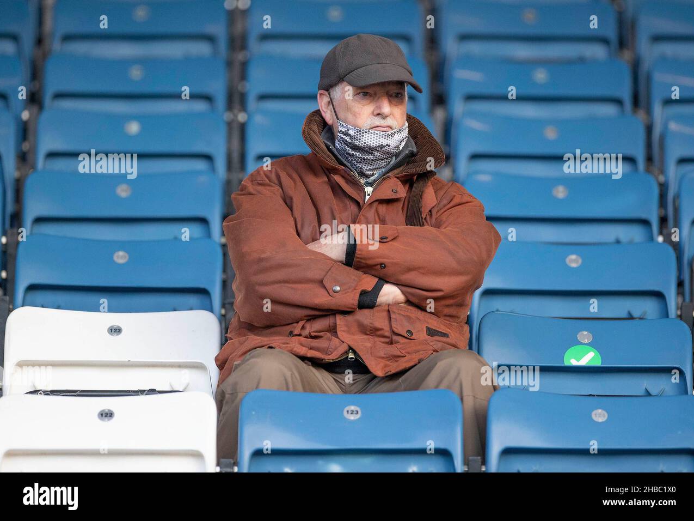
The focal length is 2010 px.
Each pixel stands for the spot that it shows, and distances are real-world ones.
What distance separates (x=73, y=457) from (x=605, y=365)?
1612 mm

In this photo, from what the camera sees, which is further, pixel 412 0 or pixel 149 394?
pixel 412 0

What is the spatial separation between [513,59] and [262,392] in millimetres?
4614

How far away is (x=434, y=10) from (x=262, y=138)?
2.36m

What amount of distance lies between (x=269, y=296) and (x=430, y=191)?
2.70ft

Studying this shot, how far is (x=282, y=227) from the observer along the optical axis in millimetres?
5207

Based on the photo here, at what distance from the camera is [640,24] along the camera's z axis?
8.55 m

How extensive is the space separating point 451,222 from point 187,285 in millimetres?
947

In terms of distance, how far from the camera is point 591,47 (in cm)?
862

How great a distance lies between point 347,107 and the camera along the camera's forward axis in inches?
220

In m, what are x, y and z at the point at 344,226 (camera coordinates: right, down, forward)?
(-0.01, -0.09, 5.29)

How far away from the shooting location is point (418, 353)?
194 inches

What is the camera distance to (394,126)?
5.53 m

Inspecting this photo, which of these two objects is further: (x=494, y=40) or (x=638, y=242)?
(x=494, y=40)

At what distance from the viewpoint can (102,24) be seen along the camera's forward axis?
8.40 metres

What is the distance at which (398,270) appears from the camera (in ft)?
16.4

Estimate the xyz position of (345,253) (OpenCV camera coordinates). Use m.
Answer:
(0.00, -0.02, 5.08)

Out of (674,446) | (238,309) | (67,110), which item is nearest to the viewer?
(674,446)

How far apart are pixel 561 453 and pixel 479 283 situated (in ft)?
3.27

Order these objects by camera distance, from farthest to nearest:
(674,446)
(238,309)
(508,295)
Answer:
(508,295) → (238,309) → (674,446)

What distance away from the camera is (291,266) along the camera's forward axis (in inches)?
194

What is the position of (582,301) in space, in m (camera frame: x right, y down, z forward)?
(0.72, 0.12, 6.14)
